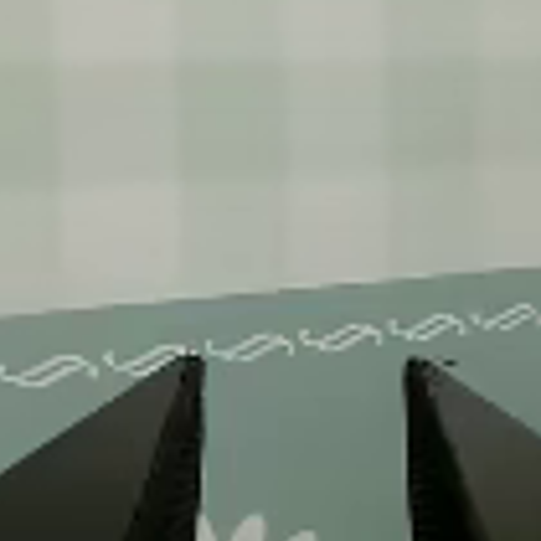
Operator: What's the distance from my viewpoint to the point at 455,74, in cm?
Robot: About 44.0 centimetres.
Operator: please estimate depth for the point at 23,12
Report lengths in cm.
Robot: About 37.8 centimetres.
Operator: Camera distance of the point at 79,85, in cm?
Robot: About 38.6 centimetres.
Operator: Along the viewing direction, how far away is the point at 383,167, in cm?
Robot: About 43.1 centimetres.
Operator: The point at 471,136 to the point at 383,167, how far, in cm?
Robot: About 3.8 centimetres.
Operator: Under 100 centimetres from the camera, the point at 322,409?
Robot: Yes.
